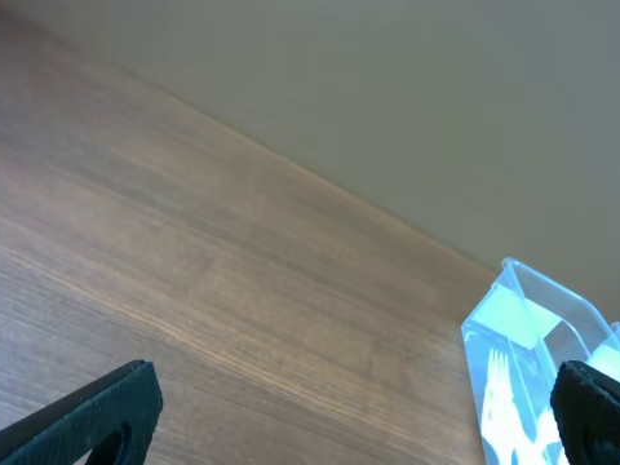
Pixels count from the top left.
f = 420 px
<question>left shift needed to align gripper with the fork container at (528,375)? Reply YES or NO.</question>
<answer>NO</answer>
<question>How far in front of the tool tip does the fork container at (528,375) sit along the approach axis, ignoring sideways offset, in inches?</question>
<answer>7 inches ahead.</answer>
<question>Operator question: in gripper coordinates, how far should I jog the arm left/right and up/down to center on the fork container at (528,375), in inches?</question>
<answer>The gripper should go 5 inches right and 7 inches down.</answer>
